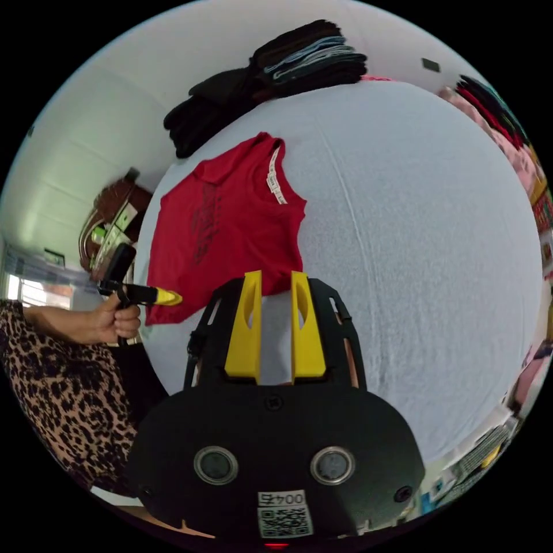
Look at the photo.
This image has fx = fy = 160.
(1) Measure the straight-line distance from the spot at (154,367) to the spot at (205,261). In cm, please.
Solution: 30.0
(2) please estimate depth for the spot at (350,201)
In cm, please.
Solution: 17.8
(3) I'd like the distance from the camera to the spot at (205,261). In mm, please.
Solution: 248
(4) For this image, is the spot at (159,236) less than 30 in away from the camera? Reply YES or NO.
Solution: YES
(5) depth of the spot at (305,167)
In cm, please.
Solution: 21.6
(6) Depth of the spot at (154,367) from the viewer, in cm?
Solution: 28.6
